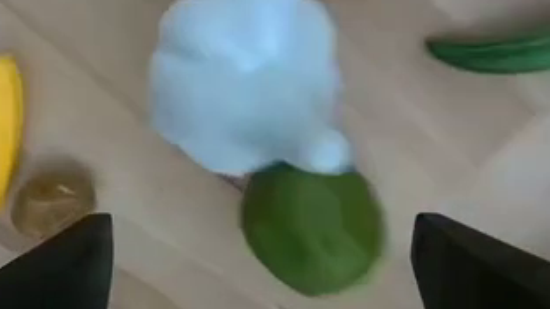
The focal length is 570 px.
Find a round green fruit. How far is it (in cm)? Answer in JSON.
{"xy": [310, 213], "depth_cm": 18.0}
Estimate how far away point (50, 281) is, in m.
0.077
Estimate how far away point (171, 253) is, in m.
0.233
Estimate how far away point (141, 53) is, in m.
0.194
